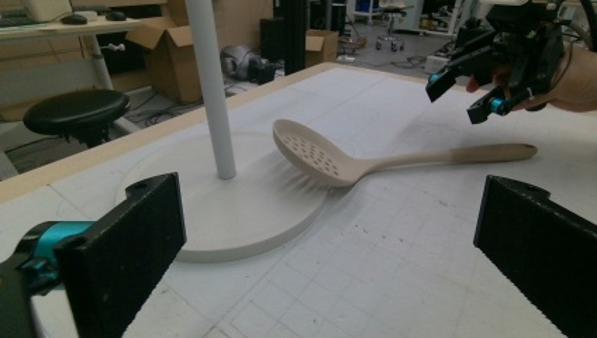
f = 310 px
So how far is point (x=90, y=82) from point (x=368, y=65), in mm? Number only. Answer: 2311
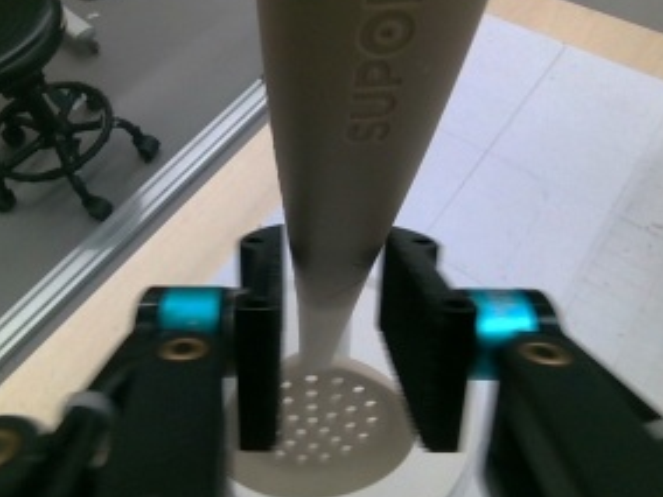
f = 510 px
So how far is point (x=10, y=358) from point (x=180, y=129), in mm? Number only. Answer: 728
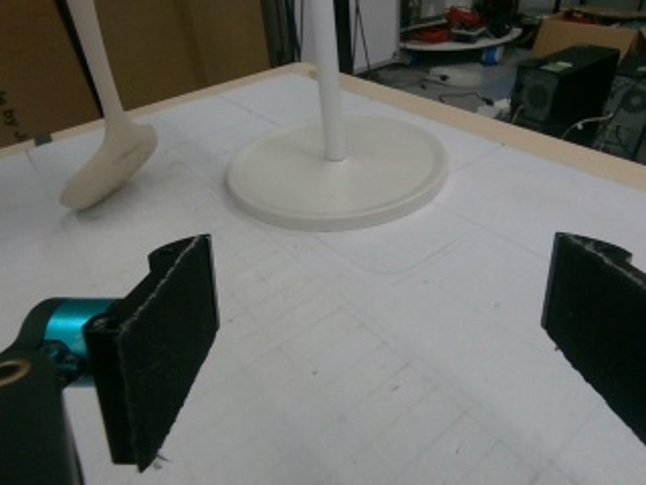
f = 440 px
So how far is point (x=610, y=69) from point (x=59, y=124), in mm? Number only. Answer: 1936
